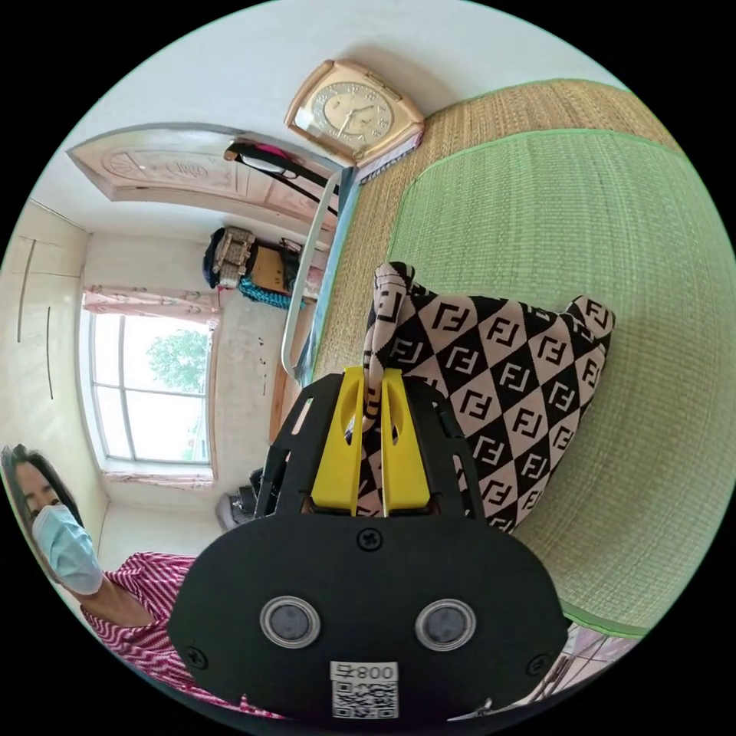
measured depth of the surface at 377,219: 510 millimetres
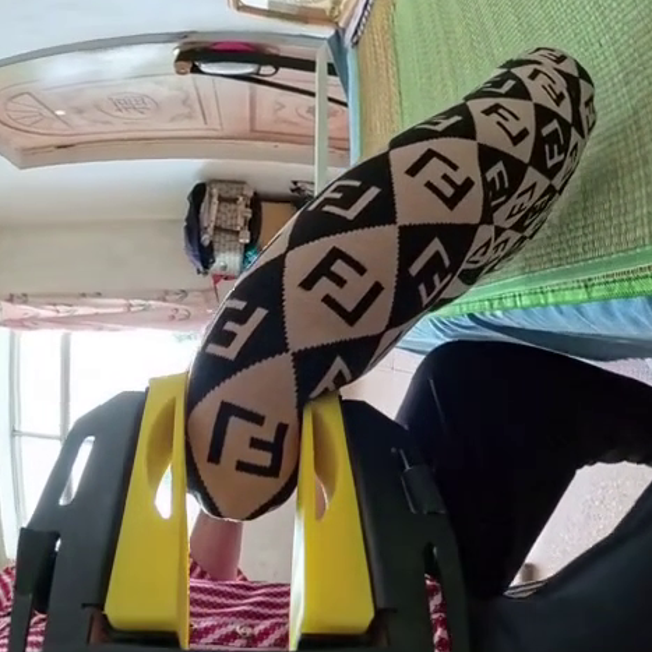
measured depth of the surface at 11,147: 1726 millimetres
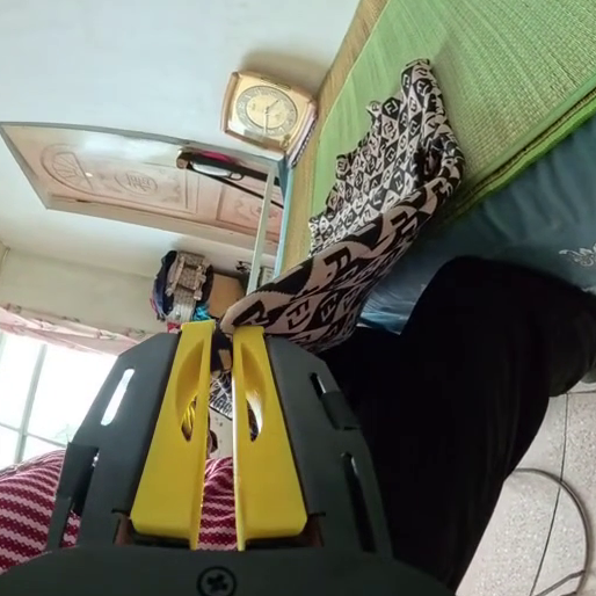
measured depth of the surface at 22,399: 2511 millimetres
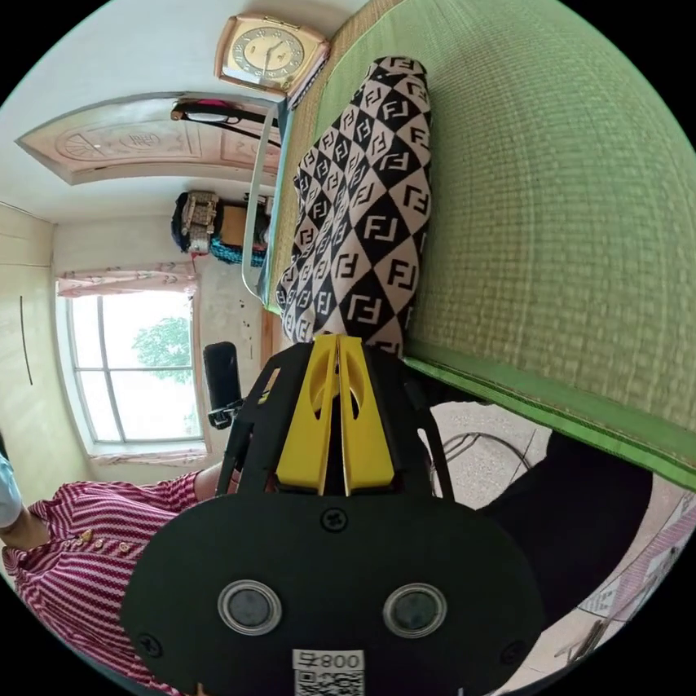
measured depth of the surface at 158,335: 2258 millimetres
